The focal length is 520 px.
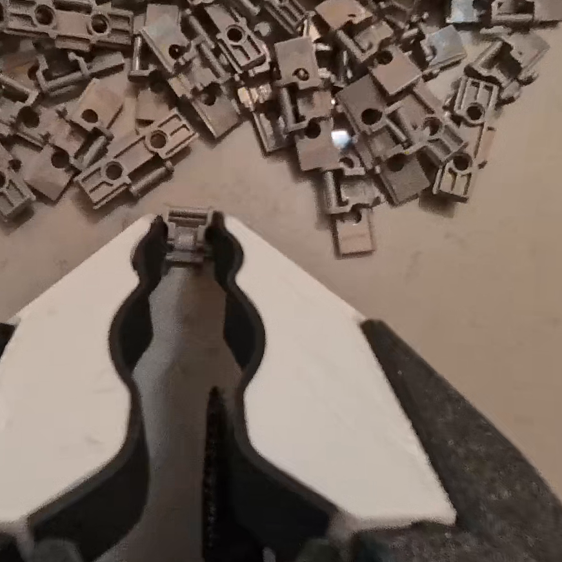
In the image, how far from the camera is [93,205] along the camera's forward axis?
0.145 metres

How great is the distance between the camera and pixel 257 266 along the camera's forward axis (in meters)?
0.110

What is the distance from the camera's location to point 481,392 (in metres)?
0.168

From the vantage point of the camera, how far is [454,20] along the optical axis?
0.571ft

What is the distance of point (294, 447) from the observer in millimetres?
73

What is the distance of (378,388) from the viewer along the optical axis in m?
0.085

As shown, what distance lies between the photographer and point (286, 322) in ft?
0.316

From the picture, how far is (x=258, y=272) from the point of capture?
4.25 inches
